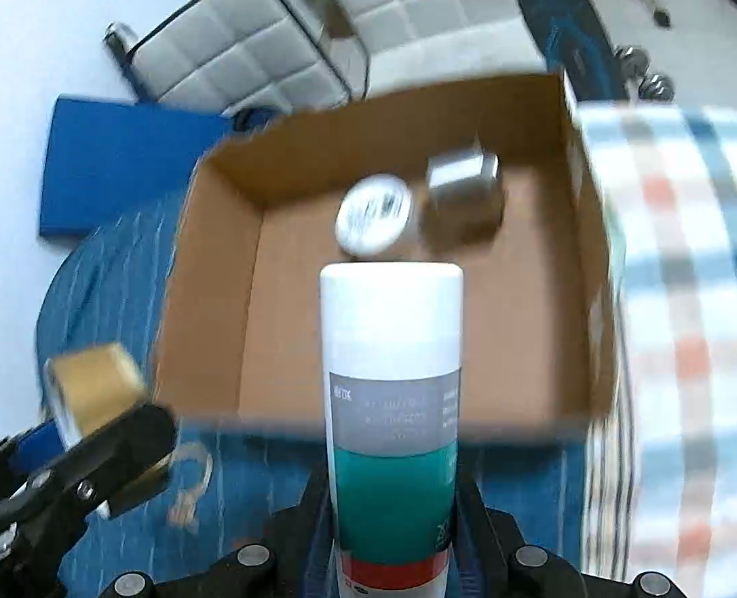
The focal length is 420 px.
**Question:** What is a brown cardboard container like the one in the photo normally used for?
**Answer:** Storing or shipping items

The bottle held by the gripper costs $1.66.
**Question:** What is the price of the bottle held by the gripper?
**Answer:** $1.66

**Question:** Tell which is farther away: the open cardboard box at (211, 328) or the spot at (463, 192).
**Answer:** The open cardboard box

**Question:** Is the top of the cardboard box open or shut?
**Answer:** Open

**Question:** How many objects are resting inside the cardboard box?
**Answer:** There are two objects inside the box.

